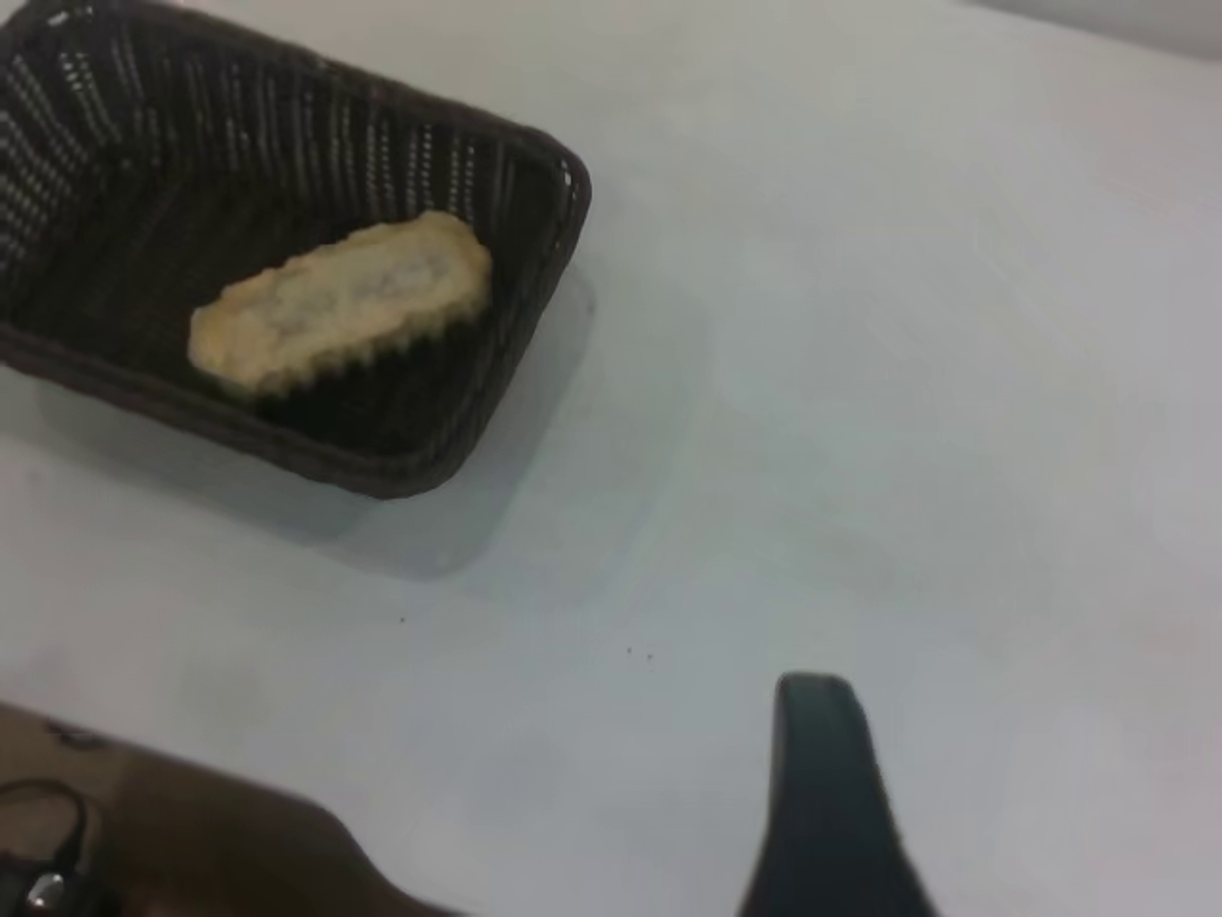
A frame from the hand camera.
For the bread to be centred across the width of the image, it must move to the right.
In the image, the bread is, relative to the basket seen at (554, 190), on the left.
